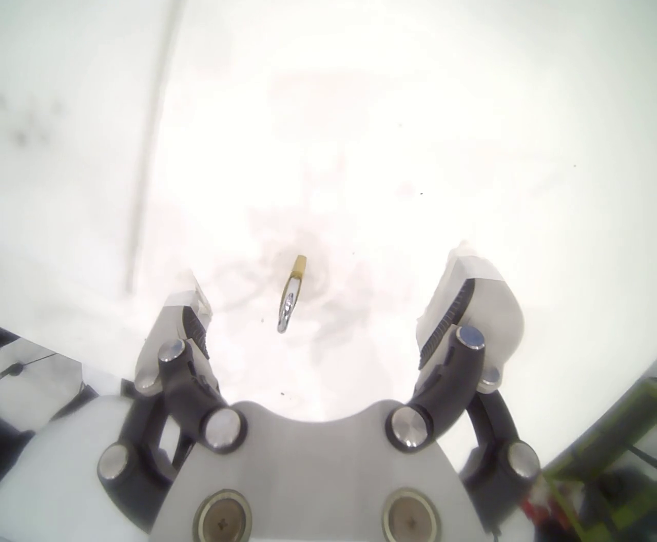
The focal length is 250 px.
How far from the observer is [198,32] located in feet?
0.50

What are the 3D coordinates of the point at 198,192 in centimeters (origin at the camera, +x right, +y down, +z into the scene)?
(-9.8, -5.3, 19.0)

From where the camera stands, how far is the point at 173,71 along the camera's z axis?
160 mm

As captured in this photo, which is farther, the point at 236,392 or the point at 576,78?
the point at 236,392

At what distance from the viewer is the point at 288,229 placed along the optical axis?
20.1 centimetres

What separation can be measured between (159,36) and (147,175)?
0.309ft

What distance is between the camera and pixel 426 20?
148mm

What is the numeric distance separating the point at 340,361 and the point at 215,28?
285 millimetres

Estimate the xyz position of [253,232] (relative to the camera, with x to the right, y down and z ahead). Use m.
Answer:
(-0.058, -0.023, 0.202)

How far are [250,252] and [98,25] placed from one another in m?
0.19

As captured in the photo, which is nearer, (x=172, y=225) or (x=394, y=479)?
(x=394, y=479)

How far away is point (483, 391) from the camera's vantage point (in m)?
0.08

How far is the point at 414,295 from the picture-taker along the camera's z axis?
0.724 ft

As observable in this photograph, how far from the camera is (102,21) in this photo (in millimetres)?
145

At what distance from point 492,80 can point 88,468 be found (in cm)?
53.3

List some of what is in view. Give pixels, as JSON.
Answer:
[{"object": "lock", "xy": [290, 295]}]

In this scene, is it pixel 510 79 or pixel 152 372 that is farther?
pixel 510 79

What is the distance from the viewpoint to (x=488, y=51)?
0.501ft
